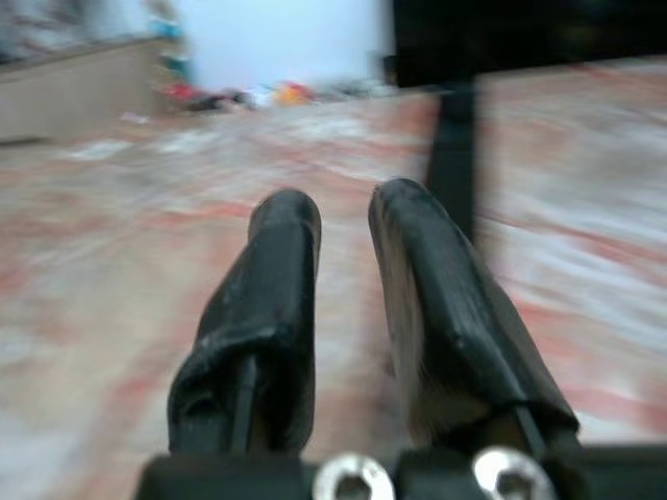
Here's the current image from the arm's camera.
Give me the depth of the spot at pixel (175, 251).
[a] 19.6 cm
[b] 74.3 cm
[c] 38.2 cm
c
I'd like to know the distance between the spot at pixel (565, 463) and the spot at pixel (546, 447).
0.8 cm.
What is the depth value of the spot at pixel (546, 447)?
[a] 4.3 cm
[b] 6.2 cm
b
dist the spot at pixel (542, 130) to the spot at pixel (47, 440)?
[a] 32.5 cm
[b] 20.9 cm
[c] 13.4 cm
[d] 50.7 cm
d
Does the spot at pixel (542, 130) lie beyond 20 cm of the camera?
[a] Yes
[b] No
a
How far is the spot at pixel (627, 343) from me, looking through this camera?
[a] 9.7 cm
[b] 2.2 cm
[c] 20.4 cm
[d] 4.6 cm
c
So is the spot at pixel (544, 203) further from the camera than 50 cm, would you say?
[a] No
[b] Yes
a
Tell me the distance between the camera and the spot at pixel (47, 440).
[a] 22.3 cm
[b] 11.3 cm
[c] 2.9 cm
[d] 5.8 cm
a
